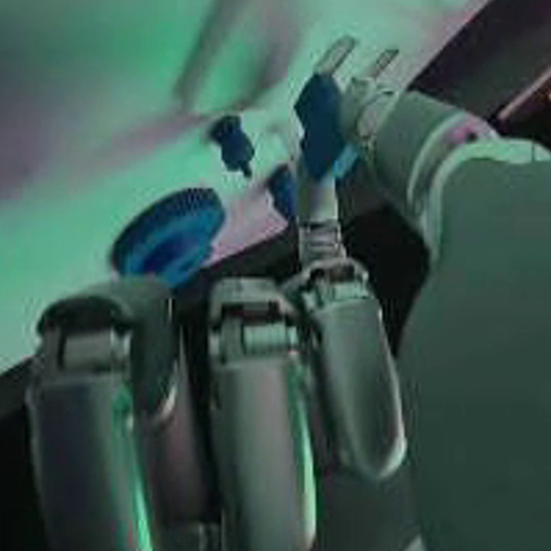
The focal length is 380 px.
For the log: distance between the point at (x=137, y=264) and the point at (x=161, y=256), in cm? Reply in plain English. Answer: The distance is about 1.3 centimetres.
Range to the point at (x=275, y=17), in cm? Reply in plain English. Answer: It's 10.9 centimetres away.
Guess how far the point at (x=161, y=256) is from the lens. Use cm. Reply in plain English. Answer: The depth is 19.3 centimetres.
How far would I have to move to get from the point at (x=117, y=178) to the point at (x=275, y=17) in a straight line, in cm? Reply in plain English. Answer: Roughly 7.7 centimetres.
